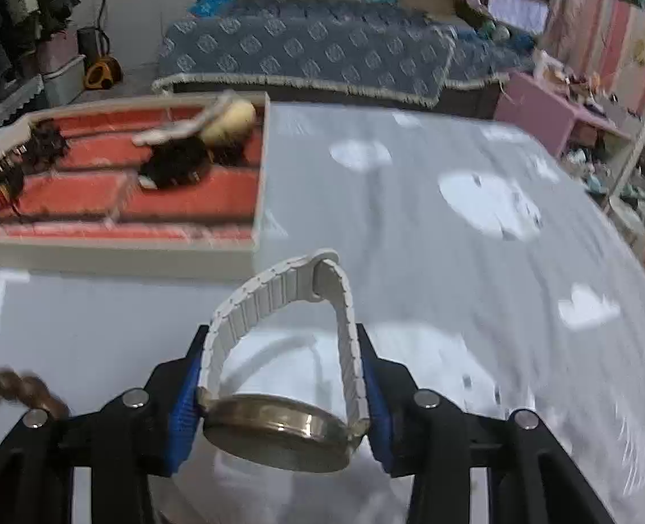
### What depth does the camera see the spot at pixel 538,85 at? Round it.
1.3 m.

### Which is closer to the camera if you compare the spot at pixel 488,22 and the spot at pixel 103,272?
The spot at pixel 103,272.

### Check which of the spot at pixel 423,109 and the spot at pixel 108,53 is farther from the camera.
The spot at pixel 108,53.

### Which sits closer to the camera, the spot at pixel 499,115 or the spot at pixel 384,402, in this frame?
The spot at pixel 384,402.

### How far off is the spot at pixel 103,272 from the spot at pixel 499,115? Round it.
2.0 m.

